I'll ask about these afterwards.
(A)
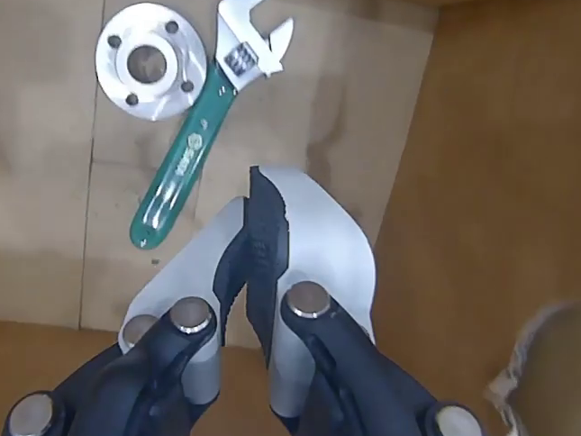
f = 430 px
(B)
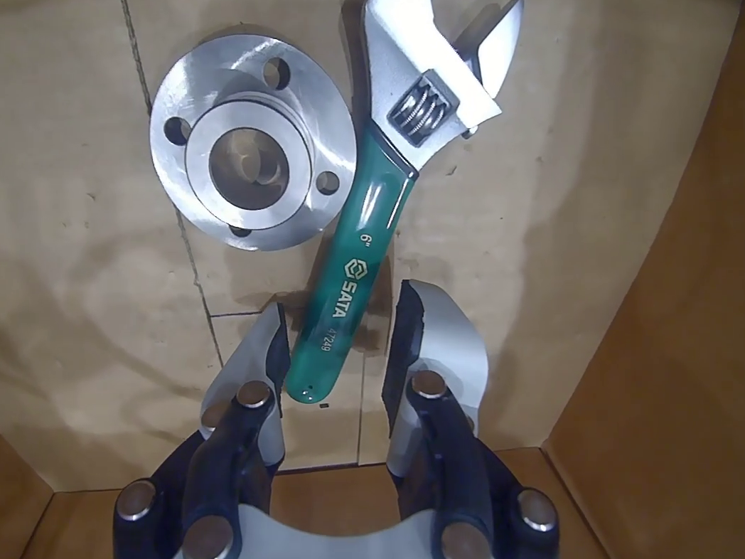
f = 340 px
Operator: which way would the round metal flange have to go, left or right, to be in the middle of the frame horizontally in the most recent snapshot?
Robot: right
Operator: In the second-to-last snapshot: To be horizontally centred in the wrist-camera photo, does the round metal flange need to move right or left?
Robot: right
